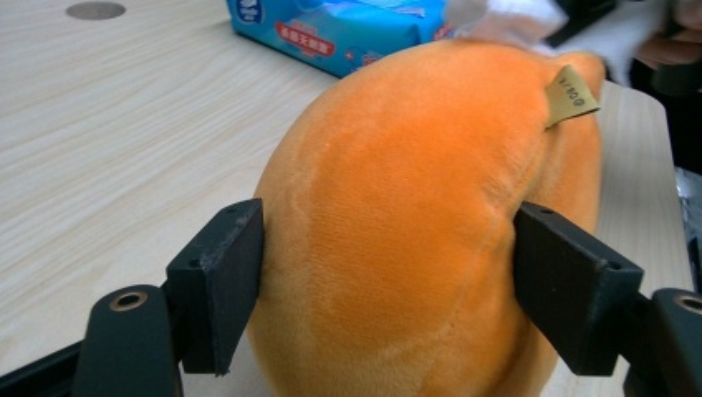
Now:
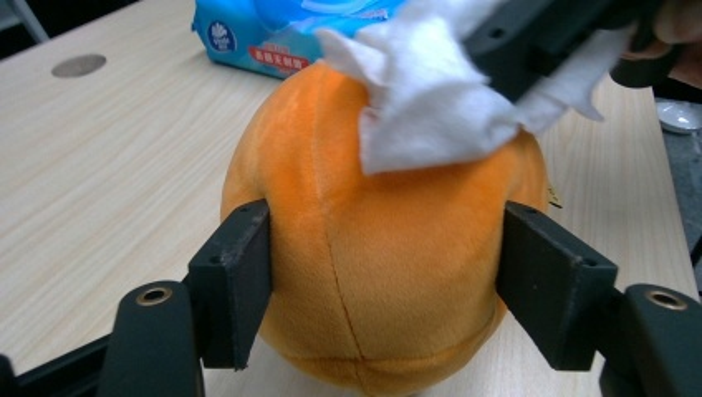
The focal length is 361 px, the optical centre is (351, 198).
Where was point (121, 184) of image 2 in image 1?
[118, 132]
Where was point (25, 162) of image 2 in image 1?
[18, 92]
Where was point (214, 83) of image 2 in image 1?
[233, 53]
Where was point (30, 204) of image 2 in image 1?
[15, 134]
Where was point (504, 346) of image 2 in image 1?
hidden
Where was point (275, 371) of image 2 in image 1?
[250, 352]
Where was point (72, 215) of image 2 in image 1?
[58, 153]
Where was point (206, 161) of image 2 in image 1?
[212, 125]
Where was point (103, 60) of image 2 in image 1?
[122, 10]
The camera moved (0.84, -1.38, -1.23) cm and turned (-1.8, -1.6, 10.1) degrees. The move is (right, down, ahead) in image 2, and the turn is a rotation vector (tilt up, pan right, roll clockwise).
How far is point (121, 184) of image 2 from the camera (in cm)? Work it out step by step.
Match in image 1: (118, 132)
Lens distortion: small
Corrected for the turn = (118, 132) rotated by (1.8, 1.6, -10.1) degrees = (122, 162)
Parallax in y = 162 − 184 = -22 px
Pixels from centre = 162 − 198 = -36 px
Depth = (focal length × move down − pixels from centre × move ahead) ÷ parallax = (361 × (-1.38) − (-36) × (-1.23)) ÷ (-22) = (-498.18 − 44.28) ÷ (-22) = -542.46 ÷ (-22) = 24.7 cm
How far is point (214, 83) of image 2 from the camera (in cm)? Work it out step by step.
Match in image 1: (233, 53)
Lens distortion: small
Corrected for the turn = (233, 53) rotated by (1.8, 1.6, -10.1) degrees = (218, 63)
Parallax in y = 63 − 83 = -20 px
Pixels from centre = 63 − 198 = -135 px
Depth = (focal length × move down − pixels from centre × move ahead) ÷ parallax = (361 × (-1.38) − (-135) × (-1.23)) ÷ (-20) = (-498.18 − 166.05) ÷ (-20) = -664.23 ÷ (-20) = 33.2 cm
